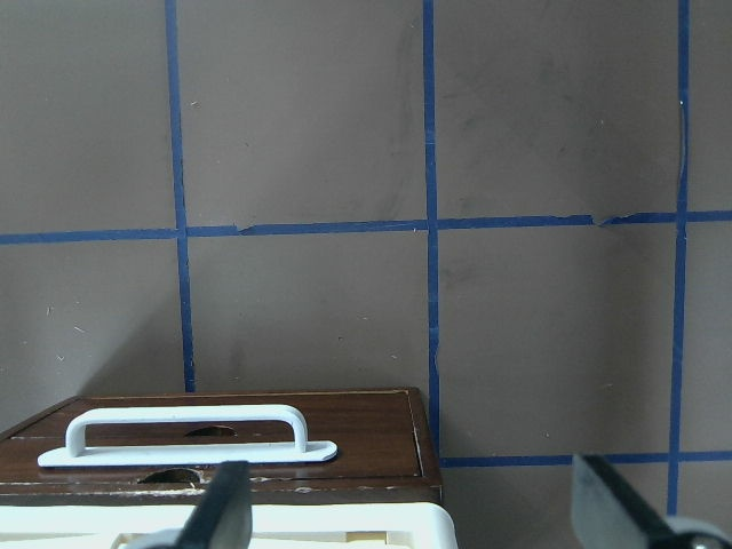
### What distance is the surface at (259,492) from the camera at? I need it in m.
Approximately 0.318 meters.

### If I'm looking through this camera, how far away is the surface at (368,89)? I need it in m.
Approximately 0.498 meters.

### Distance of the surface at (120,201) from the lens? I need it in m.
Approximately 0.513 meters.

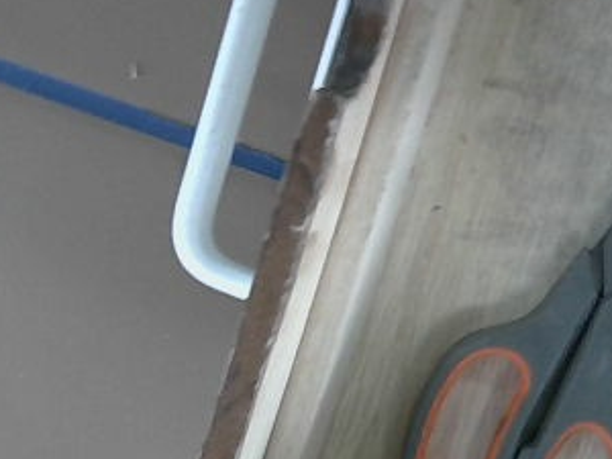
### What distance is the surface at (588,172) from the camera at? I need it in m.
Approximately 0.283 meters.

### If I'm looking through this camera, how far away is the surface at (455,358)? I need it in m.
Approximately 0.284 meters.

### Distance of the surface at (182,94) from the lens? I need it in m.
Approximately 0.414 meters.

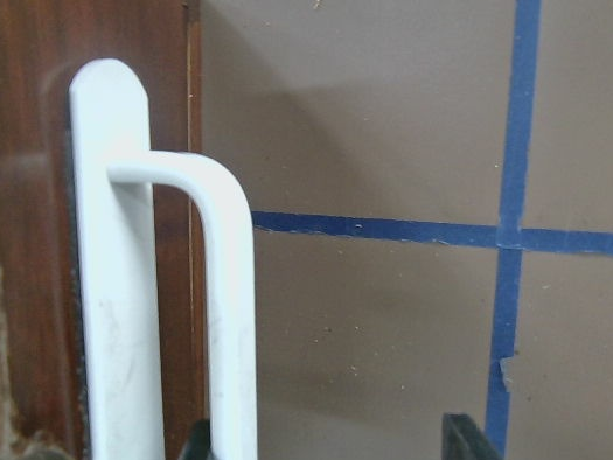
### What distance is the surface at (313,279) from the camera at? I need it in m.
Approximately 0.277 meters.

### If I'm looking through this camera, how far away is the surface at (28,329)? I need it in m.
Approximately 0.108 meters.

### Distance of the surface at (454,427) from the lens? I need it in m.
Approximately 0.147 meters.

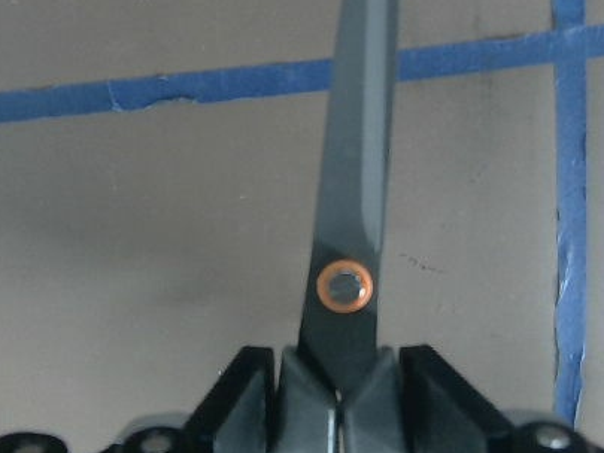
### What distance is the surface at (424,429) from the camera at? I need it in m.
Approximately 0.133 meters.

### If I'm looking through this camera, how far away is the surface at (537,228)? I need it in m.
Approximately 0.240 meters.

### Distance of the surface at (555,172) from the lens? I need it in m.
Approximately 0.235 meters.

